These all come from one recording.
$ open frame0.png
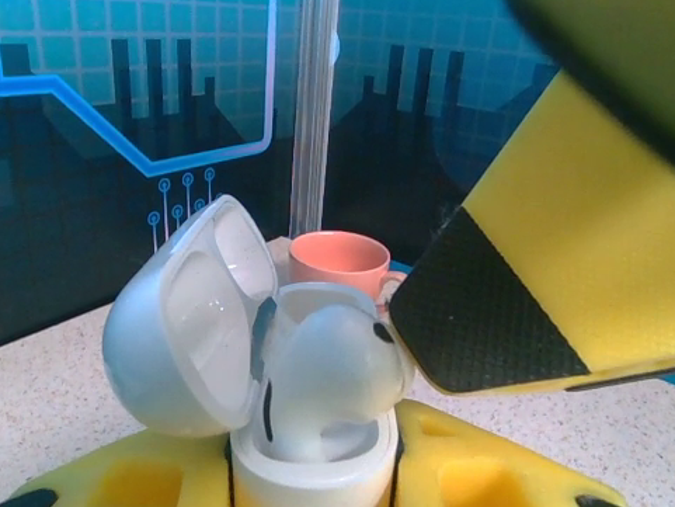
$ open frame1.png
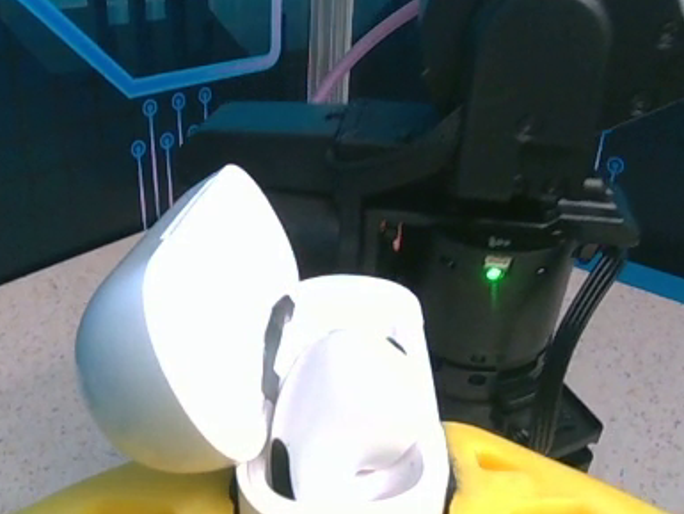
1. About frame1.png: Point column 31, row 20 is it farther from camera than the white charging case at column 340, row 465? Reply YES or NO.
YES
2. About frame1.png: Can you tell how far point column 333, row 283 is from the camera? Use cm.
11.2 cm
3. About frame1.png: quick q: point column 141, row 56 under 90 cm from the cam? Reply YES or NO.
YES
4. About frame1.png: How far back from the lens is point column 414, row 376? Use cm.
7.4 cm
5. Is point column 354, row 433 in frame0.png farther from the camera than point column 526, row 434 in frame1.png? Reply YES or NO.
NO
